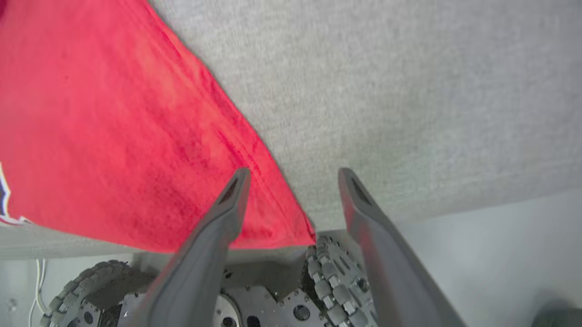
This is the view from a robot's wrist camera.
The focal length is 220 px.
How far away does the jersey @ (114, 127) sit from the point where this was shot?
153 millimetres.
How far away does the spot at pixel (70, 29) sit from the point where this was shot?
137 millimetres.
How far away does the spot at pixel (136, 70) sit from the point where this was shot?
141 millimetres.
How far away does the spot at pixel (334, 161) sit from the point where this was shot?
145 millimetres.
How far away does the spot at pixel (334, 32) sit from the point where this was shot?
124 millimetres.
How far away does the spot at pixel (252, 156) sit from the point where this was shot?
143 millimetres.
